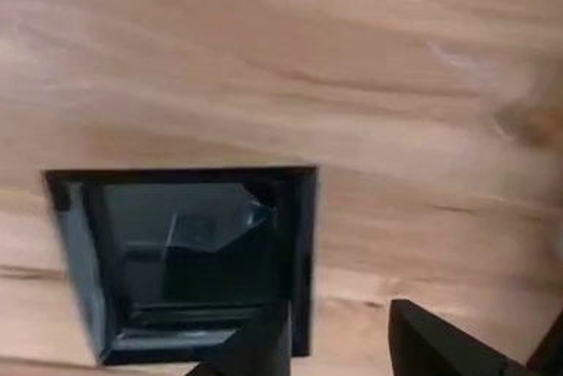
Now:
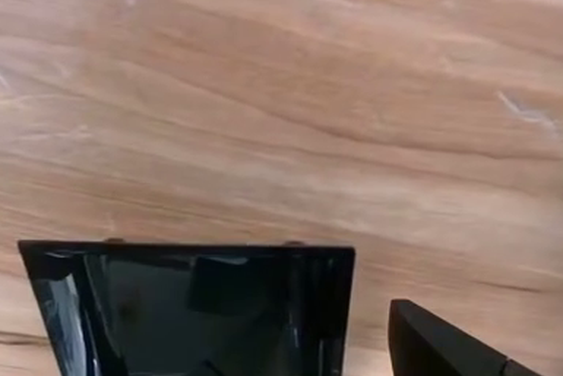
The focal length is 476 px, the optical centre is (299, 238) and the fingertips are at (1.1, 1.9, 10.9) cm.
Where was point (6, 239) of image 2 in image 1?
[19, 179]
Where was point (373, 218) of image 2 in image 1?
[330, 148]
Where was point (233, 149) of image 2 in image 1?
[212, 93]
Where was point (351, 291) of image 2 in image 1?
[316, 216]
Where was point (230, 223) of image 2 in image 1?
[210, 156]
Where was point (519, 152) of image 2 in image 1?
[448, 91]
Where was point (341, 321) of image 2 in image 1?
[309, 245]
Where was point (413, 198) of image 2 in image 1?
[361, 130]
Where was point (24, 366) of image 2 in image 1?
[36, 300]
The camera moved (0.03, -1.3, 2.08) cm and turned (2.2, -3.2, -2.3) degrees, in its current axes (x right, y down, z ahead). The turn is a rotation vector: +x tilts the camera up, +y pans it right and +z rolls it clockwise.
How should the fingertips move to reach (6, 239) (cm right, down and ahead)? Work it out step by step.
In image 1: (19, 179)
Lens distortion: small
With the camera's turn undone = (19, 179) rotated by (-2.2, 3.2, 2.3) degrees = (57, 189)
Shift in x = 57 - 6 = 51 px
Pixels from centre = 57 - 299 = -242 px
Depth = (focal length * move right - pixels from centre * move ahead) / shift = (476 * 0.03 - (-242) * 2.08) / 51 = (14.28 - (-503.36)) / 51 = 517.64 / 51 = 10.1 cm
Right of the camera = (x - centre x) * depth / focal length = (6 - 299) * 10.1 / 476 = -6.2 cm
Down from the camera = (y - centre y) * depth / focal length = (239 - 238) * 10.1 / 476 = 0.0 cm
From the fingertips = (right, down, depth) - fingertips = (-6.2, 0.0, 10.1) - (1.1, 1.9, 10.9) = (-7.3, -1.9, -0.8) cm
Between the fingers? no
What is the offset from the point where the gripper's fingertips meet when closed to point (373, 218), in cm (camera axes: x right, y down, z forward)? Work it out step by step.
In image 1: (330, 148)
Lens distortion: small
With the camera's turn undone = (330, 148) rotated by (-2.2, 3.2, 2.3) degrees = (360, 168)
Shift in y = 168 - 218 = -50 px
Pixels from centre = 168 - 238 = -70 px
Depth = (focal length * move down - pixels from centre * move ahead) / shift = (476 * (-1.3) - (-70) * 2.08) / (-50) = (-618.8 - (-145.6)) / (-50) = -473.2 / (-50) = 9.5 cm
Right of the camera = (x - centre x) * depth / focal length = (373 - 299) * 9.5 / 476 = 1.5 cm
Down from the camera = (y - centre y) * depth / focal length = (218 - 238) * 9.5 / 476 = -0.4 cm
From the fingertips = (right, down, depth) - fingertips = (1.5, -0.4, 9.5) - (1.1, 1.9, 10.9) = (0.4, -2.3, -1.4) cm
Between the fingers? no
